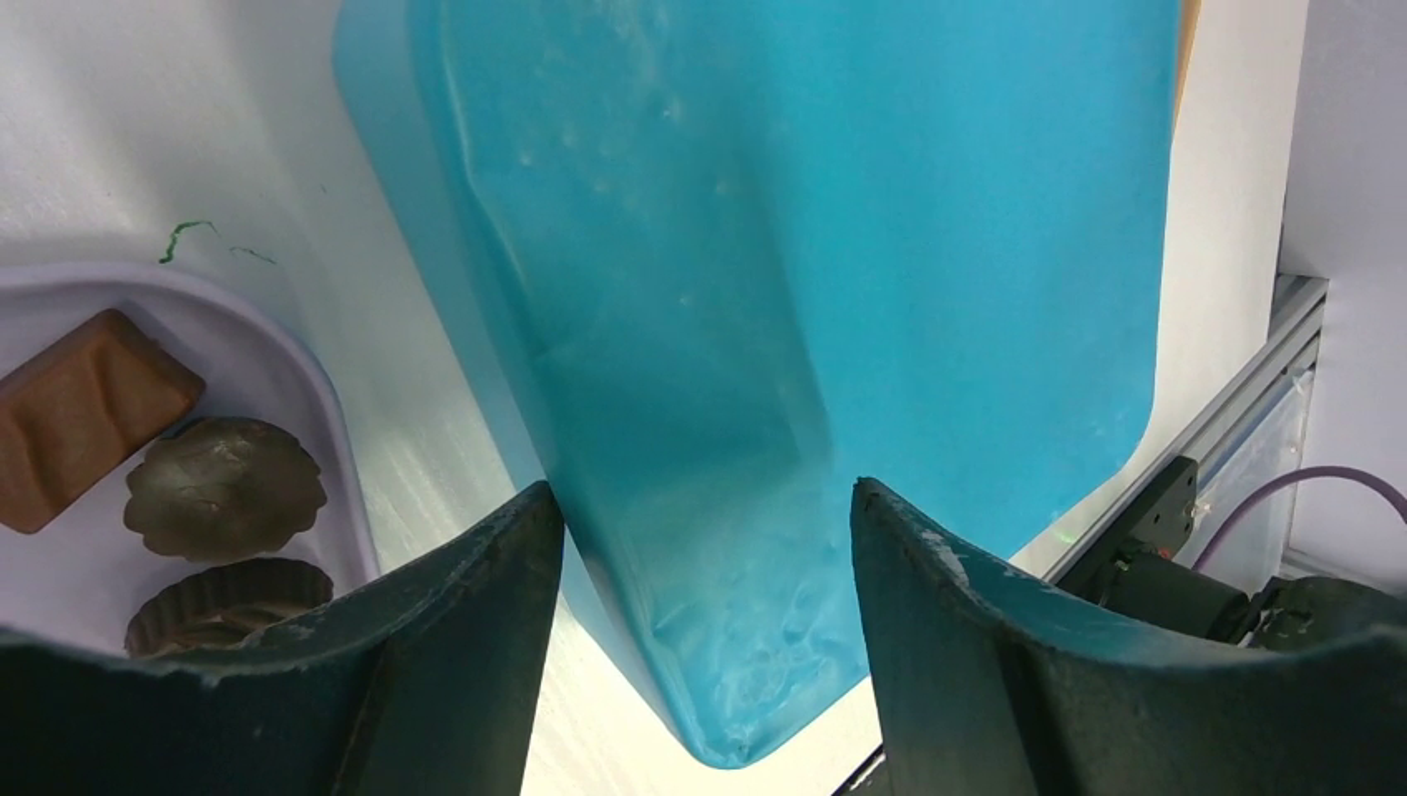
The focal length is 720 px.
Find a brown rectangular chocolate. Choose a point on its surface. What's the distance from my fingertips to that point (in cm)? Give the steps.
Where the fingertips would meet: at (705, 490), depth: about 14.9 cm
Brown rectangular chocolate: at (100, 393), depth: about 11.7 cm
Forward = object depth - fingertip depth = 11.7 - 14.9 = -3.2 cm
Right of the fingertips: about -9.9 cm
Down from the fingertips: about -2.0 cm
Straight-line distance = sqrt(forward^2 + right^2 + down^2) = sqrt((-3.2)^2 + (-9.9)^2 + (-2.0)^2) = 10.6 cm
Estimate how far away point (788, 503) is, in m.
0.151
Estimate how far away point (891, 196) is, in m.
0.144
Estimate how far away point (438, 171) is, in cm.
10.0
